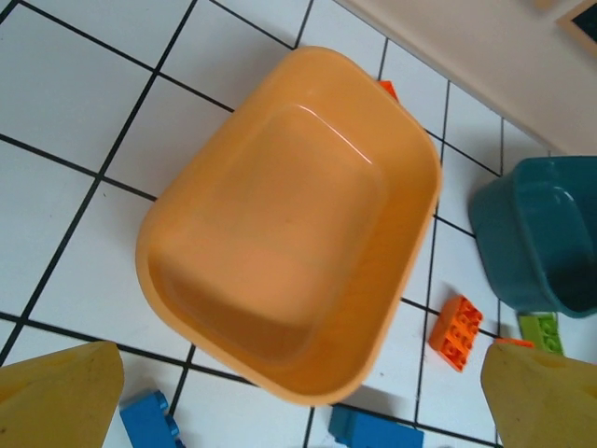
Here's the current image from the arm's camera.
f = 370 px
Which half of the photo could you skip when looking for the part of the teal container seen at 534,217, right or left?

left

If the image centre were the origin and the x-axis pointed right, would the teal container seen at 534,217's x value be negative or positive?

positive

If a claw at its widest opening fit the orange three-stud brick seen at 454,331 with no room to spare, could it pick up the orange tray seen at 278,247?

no

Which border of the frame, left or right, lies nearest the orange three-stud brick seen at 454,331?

right

